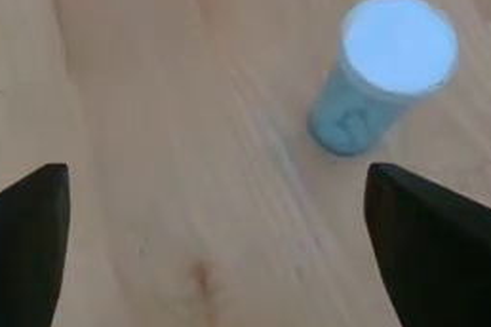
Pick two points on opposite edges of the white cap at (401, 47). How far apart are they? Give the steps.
Real span ≈ 2.7 cm
Endpoints: (341, 47), (457, 47)
Apparent span = 457 - 341 = 116 px
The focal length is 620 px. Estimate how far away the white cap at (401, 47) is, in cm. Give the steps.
Depth = focal length * real span / apparent span = 620 * 2.7 / 116 = 14.4 cm
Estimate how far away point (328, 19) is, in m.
0.214
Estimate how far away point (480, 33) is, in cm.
20.8
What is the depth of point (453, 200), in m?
0.087
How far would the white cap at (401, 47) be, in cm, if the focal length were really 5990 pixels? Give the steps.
Depth = focal length * real span / apparent span = 5990 * 2.7 / 116 = 139.4 cm
